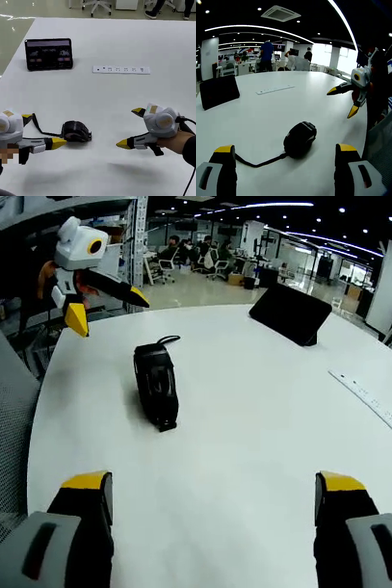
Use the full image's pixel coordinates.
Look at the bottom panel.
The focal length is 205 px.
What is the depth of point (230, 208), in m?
4.559
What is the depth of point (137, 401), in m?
0.292
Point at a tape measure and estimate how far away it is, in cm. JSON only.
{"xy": [156, 385], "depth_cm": 23.6}
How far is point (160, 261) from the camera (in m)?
3.845
